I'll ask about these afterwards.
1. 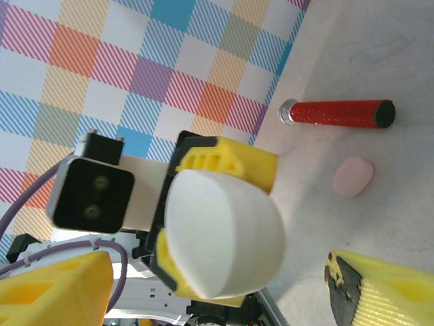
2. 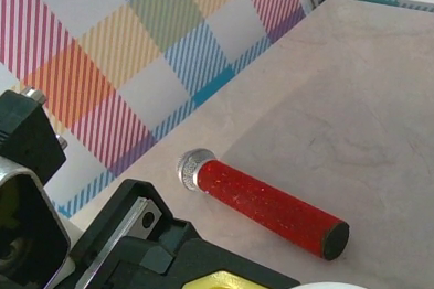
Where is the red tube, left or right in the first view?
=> Right.
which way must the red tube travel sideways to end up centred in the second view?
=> Left.
